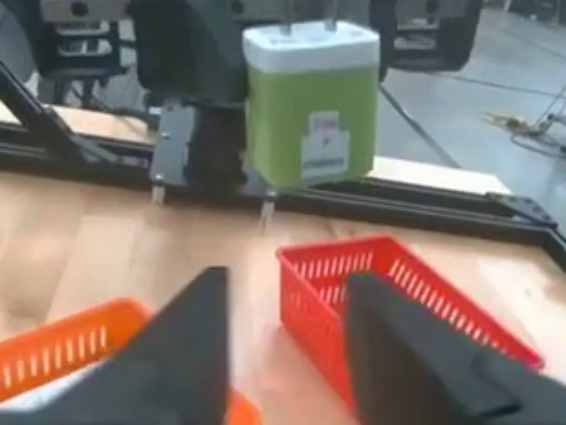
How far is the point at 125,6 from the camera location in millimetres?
226

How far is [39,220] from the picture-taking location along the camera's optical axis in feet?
1.595

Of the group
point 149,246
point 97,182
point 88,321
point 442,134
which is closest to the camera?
point 88,321

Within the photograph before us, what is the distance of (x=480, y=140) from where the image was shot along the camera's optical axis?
13.178 feet

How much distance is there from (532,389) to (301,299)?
1.110ft

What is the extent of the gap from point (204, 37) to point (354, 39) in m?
0.056

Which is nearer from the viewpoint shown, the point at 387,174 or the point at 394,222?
the point at 394,222

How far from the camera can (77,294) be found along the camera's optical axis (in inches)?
16.37

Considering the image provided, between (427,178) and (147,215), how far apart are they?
38.0cm

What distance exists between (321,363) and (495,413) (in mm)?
350

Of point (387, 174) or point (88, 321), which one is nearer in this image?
point (88, 321)

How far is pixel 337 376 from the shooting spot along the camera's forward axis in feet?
1.270

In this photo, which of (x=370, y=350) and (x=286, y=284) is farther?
(x=286, y=284)

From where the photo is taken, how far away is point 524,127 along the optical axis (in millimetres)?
4251

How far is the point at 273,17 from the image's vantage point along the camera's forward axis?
0.230 m

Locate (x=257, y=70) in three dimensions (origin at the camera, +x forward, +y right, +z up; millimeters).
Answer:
(158, -7, 38)

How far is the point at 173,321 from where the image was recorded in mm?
78

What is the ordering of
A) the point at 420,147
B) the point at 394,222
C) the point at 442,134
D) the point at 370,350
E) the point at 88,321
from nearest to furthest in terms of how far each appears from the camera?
the point at 370,350 → the point at 88,321 → the point at 394,222 → the point at 420,147 → the point at 442,134

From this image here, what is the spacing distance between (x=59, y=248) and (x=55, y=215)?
0.163 feet

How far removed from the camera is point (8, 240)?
45.0 cm

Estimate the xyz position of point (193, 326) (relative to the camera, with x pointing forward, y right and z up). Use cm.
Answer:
(7.7, -1.2, -1.5)

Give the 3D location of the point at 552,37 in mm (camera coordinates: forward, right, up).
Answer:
(4684, 2062, 1347)

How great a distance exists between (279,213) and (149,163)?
0.137 m
